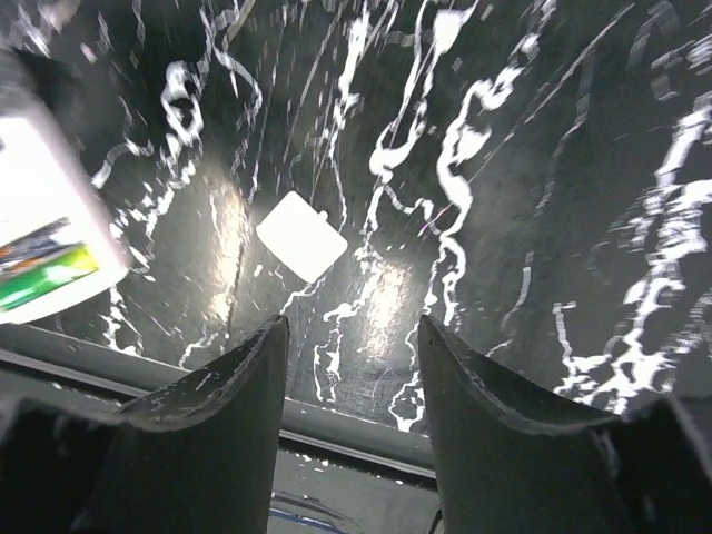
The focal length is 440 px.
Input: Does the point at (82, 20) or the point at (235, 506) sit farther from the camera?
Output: The point at (82, 20).
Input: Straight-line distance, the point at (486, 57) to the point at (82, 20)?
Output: 23.5 centimetres.
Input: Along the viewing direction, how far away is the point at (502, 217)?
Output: 26.3 centimetres.
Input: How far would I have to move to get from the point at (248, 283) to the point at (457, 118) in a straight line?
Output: 16.7 centimetres.
